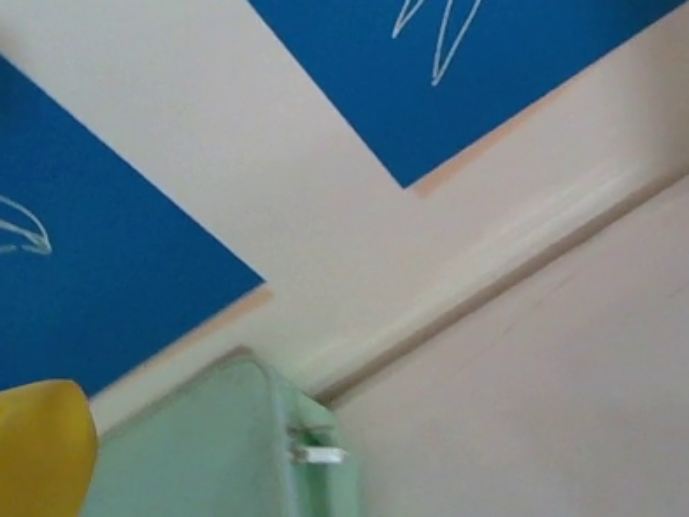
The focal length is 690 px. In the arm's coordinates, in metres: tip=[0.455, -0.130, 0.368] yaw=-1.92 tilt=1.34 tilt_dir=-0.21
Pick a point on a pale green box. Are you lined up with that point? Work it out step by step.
Pale green box: pixel (205, 475)
Going straight down, the gripper lands: below the picture
Offset right in the picture ≈ -0.330 m
Offset up in the picture ≈ 0.163 m
Picture right, in the arm's axes = (cos(yaw), sin(yaw)) = (cos(-1.92), sin(-1.92)) = (-0.342, -0.940)
Picture up, in the arm's axes = (-sin(yaw), cos(yaw)) = (0.940, -0.342)
Move = offset right × picture right + offset up × picture up = -0.330 × (-0.342, -0.940) + 0.163 × (0.940, -0.342) = (0.266, 0.254) m
Target = tip + move = (0.455, -0.130) + (0.266, 0.254) = (0.721, 0.124) m
Length of the move = √(0.266² + 0.254²) = 0.368 m
Lined up (within 0.02 m)? 0.368 ≥ 0.02, so no
